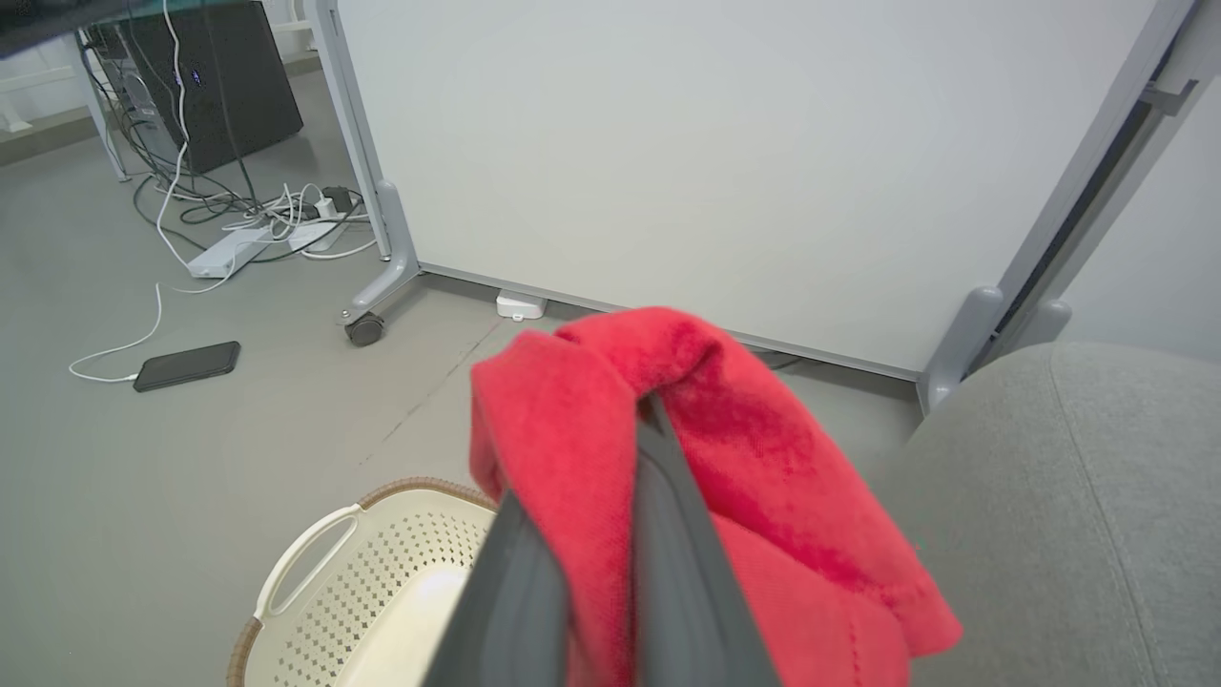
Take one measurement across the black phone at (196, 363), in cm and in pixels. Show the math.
Actual size ≈ 17.5 cm
Edge pixels: (135, 377), (239, 354)
Size in pixels = √((239 − 135)² + (377 − 354)²) = 107 px
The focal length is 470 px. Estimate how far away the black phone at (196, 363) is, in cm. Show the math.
Depth = focal length × actual size ÷ size in pixels = 470 × 17.5 ÷ 107 = 76.9 cm
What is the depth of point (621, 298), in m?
0.818
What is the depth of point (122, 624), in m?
0.499
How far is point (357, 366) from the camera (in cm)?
82.2
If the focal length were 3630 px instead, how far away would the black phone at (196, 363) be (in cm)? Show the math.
Depth = focal length × actual size ÷ size in pixels = 3630 × 17.5 ÷ 107 = 593.7 cm
